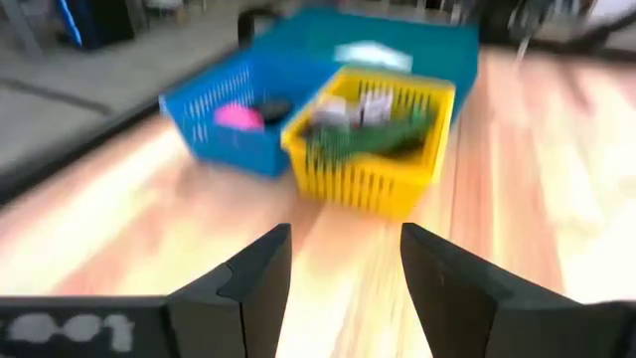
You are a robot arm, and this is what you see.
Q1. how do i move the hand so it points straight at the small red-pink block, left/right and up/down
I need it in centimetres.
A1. 9.0 cm left / 1.0 cm up.

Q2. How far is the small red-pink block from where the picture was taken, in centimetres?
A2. Around 30.4 cm.

